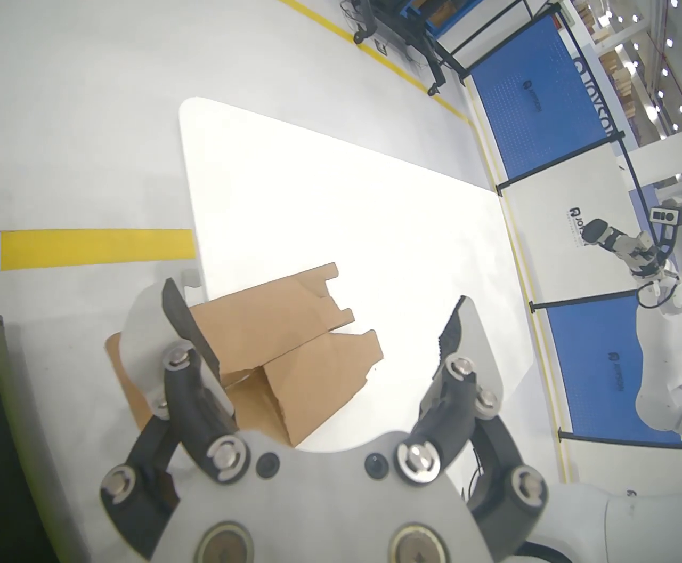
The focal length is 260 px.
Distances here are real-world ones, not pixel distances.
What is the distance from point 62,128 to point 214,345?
94.1 centimetres

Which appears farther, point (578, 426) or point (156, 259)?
point (578, 426)

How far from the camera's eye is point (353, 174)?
0.399 metres

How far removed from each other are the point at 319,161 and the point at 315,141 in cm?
3.1

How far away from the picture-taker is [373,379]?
0.342 metres

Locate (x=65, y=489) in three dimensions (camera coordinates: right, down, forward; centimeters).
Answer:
(-61.8, 48.1, 52.6)

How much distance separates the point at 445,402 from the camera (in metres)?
0.074

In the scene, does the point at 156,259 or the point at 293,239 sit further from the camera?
the point at 156,259

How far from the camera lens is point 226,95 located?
1.005 m

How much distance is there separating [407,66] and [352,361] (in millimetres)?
2834

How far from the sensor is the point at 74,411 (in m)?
0.573

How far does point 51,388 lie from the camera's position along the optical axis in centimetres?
55.6

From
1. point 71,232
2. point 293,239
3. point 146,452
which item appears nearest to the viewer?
point 146,452

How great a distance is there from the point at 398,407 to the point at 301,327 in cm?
21.1

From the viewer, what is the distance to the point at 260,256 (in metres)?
0.275

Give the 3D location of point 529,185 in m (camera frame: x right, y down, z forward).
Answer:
(2.286, -1.128, 2.746)

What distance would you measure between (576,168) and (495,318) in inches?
117.46

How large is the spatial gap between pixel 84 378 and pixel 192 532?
0.821 m

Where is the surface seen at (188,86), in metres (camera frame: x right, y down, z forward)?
(-0.517, -0.753, 0.915)

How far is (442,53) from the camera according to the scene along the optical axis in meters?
2.643

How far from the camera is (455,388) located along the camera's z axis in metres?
0.078

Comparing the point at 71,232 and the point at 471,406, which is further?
the point at 71,232

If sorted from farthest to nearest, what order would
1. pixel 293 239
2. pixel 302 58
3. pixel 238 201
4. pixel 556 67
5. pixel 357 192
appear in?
pixel 556 67, pixel 302 58, pixel 357 192, pixel 293 239, pixel 238 201
